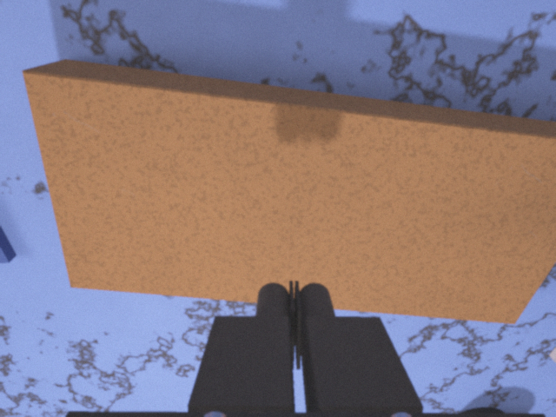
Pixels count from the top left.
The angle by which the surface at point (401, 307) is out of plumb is 90 deg.
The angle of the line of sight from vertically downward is 30 deg.
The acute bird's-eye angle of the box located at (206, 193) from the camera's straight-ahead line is 82 deg.
